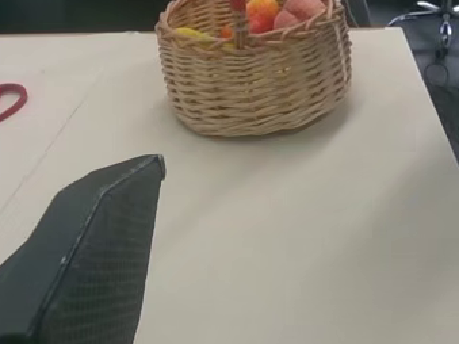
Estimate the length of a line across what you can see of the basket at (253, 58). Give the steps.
Actual span ≈ 19.1 cm
Endpoints: (163, 72), (350, 43)
Apparent span = √((350 − 163)² + (72 − 43)²) = 189 px
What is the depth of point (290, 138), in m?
0.511
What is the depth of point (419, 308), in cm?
34.9
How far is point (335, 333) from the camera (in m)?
0.336
